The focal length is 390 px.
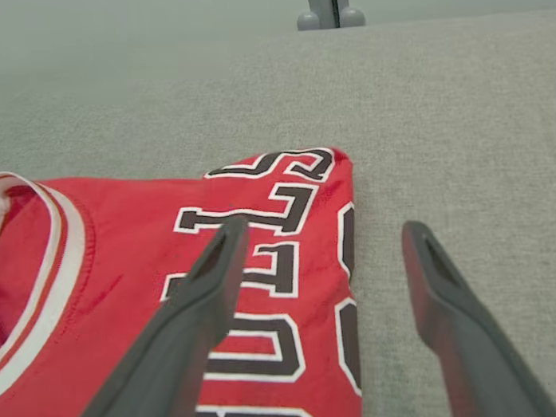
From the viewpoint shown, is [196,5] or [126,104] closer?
[126,104]

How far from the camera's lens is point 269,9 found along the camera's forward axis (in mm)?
636

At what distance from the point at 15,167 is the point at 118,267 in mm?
183

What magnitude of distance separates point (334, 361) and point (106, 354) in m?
0.10

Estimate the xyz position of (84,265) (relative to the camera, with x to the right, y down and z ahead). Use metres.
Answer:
(-0.094, 0.028, 0.204)

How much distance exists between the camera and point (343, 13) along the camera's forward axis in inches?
23.79

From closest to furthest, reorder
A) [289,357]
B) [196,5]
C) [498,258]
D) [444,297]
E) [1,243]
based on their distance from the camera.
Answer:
[444,297] < [289,357] < [498,258] < [1,243] < [196,5]

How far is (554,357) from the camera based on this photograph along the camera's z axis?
0.15 m

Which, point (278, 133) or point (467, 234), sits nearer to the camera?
point (467, 234)

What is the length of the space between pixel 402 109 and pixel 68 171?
0.24 metres

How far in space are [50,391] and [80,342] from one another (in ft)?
0.07

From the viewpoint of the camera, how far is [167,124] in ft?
1.01

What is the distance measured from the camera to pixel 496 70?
0.26 metres

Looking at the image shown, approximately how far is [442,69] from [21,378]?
0.31 m

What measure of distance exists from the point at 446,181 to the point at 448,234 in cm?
3.6

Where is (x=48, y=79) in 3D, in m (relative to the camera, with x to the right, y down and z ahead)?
(-0.233, -0.133, 0.426)

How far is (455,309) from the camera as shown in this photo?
0.241 ft

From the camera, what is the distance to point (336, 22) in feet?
2.09

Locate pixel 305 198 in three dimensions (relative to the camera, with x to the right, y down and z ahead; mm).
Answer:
(13, -5, 185)

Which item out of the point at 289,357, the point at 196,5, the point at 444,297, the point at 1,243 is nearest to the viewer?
the point at 444,297

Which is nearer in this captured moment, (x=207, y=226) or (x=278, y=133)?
(x=207, y=226)

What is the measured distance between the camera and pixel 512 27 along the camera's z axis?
29.9 cm

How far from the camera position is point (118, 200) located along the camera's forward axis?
22.7 centimetres
